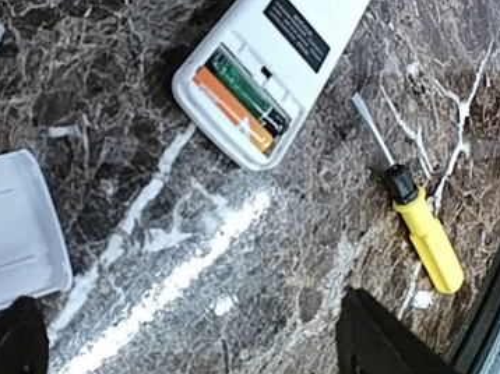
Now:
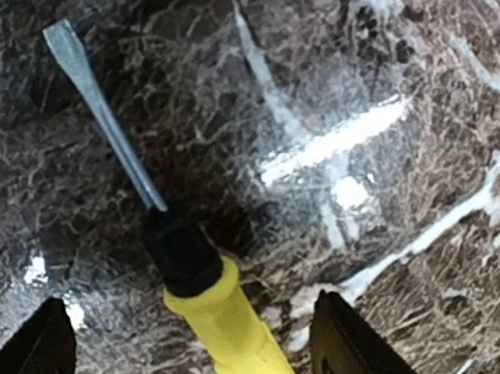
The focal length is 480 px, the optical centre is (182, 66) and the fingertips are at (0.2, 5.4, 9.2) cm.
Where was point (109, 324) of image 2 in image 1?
[375, 246]
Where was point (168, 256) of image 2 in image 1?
[403, 185]
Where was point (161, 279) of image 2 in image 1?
[391, 206]
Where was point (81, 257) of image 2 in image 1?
[362, 210]
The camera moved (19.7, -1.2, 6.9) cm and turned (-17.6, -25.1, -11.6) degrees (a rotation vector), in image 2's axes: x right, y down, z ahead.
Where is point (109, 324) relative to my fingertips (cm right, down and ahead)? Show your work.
Same point in image 1: (375, 246)
Lens distortion: too large to triangulate
Depth by eye ≈ 11.7 cm
Right of the camera ≈ -2.0 cm
Down from the camera ≈ 7.0 cm
From the fingertips = (right, down, depth) − fingertips = (-2.0, 7.0, 11.7) − (0.2, 5.4, 9.2) = (-2.2, 1.6, 2.5) cm
Between the fingers? no
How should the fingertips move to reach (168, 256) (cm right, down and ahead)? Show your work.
Same point in image 1: (403, 185)
Lens distortion: too large to triangulate
Depth by eye ≈ 10.0 cm
Right of the camera ≈ -0.3 cm
Down from the camera ≈ 4.2 cm
From the fingertips = (right, down, depth) − fingertips = (-0.3, 4.2, 10.0) − (0.2, 5.4, 9.2) = (-0.5, -1.2, 0.8) cm
Between the fingers? maybe
